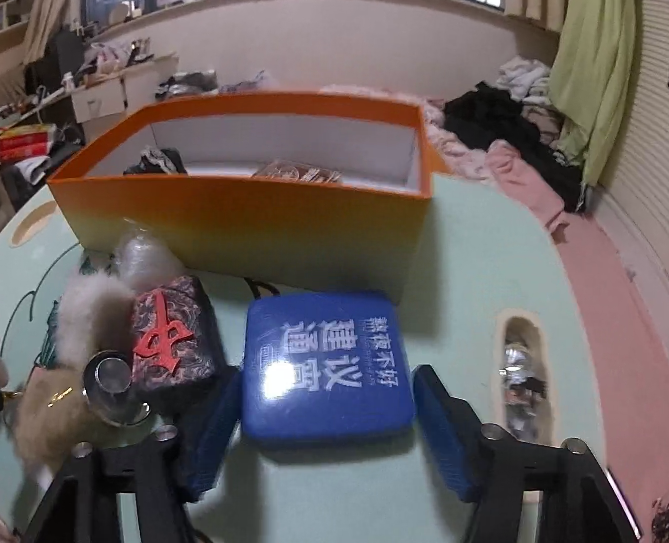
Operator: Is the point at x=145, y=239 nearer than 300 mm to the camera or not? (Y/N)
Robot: Y.
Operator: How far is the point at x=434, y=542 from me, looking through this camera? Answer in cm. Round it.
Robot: That's 10 cm.
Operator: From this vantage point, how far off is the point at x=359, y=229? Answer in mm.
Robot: 139 mm, roughly.
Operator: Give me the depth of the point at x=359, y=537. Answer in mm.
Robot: That's 105 mm.
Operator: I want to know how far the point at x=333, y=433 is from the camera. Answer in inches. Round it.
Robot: Somewhere near 4 in.
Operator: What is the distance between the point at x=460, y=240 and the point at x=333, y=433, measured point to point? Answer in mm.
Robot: Close to 185 mm.
